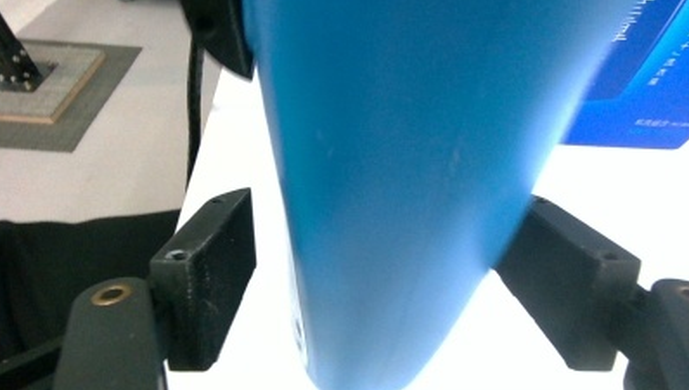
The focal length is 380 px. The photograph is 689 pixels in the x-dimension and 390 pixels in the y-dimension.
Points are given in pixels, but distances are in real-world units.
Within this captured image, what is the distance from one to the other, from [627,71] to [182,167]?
1.122m

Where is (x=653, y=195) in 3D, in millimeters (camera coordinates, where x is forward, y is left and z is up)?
(272, -222, 0)

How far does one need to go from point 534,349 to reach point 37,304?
13.07 inches

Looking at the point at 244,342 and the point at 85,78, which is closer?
the point at 244,342

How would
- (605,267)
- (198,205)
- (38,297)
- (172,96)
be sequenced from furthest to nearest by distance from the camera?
(172,96) > (38,297) > (198,205) > (605,267)

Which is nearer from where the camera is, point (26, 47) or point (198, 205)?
point (198, 205)

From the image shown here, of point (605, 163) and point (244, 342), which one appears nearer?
point (244, 342)

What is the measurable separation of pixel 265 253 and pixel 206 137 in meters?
0.113

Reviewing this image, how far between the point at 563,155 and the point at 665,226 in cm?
7.9

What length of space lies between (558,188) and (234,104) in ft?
0.832

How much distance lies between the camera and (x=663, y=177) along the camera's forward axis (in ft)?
0.932

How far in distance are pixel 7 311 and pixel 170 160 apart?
3.177 feet

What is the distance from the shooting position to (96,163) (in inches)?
44.70

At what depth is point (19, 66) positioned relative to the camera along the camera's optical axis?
4.512 ft

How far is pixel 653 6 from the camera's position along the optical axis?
0.725 feet

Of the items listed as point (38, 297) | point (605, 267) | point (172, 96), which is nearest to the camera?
point (605, 267)

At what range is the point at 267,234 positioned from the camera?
22.8cm

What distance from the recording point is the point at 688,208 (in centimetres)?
26.6

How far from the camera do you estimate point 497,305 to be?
8.21 inches

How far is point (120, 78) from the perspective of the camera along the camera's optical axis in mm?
1419

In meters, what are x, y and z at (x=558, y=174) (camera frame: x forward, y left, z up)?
(0.278, -0.157, 0.015)

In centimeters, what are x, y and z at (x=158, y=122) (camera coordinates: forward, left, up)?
(127.2, 63.8, 24.9)

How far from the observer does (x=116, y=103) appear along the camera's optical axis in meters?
1.324
